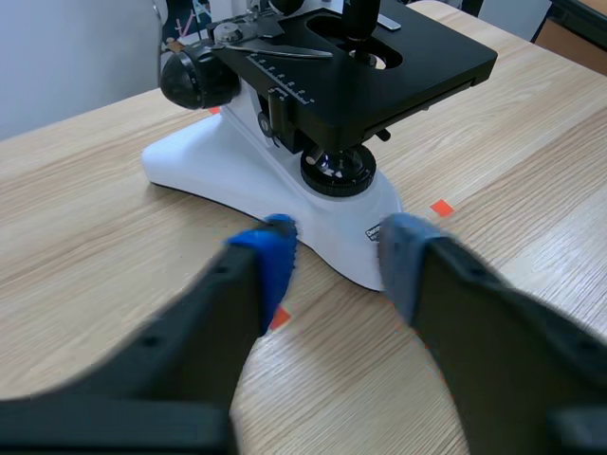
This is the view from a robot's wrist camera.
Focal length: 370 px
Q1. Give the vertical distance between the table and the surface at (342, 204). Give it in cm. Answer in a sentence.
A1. Its height is 7.1 centimeters.

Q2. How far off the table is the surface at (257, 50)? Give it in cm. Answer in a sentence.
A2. Its height is 18.9 centimeters.

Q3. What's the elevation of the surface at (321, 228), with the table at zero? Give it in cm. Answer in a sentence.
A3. It's 5.6 centimeters up.

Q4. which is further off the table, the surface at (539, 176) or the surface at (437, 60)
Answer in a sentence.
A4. The surface at (437, 60) is higher.

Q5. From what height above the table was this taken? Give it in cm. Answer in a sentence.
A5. It's 30.3 centimeters up.

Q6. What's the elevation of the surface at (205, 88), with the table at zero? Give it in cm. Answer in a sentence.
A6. It's 12.9 centimeters up.

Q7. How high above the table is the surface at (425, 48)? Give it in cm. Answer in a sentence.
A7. Its height is 18.7 centimeters.

